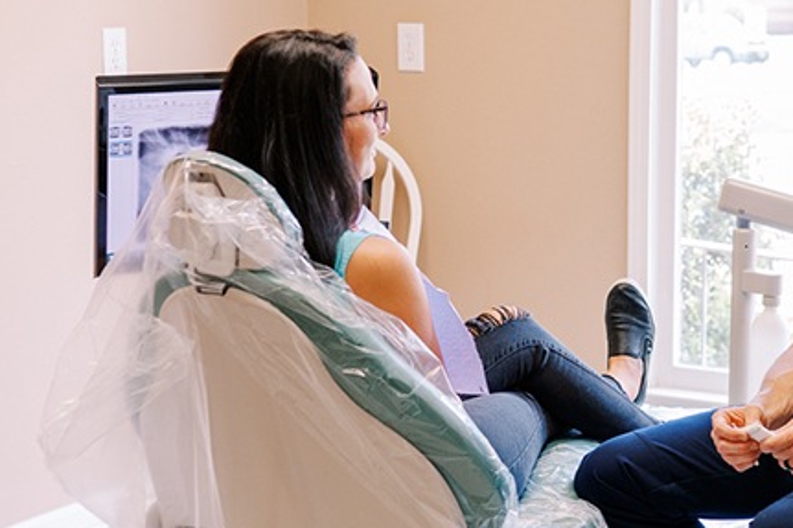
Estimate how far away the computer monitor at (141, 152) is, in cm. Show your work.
Edges: (100, 76), (98, 277)
Real size ~ 38.4 cm
Size in pixels = sqrt((100 - 98)**2 + (277 - 76)**2) = 201 px
Focal length ~ 1490 px
Distance from the camera = focal length * real size / size in pixels = 1490 * 38.4 / 201 = 284.7 cm
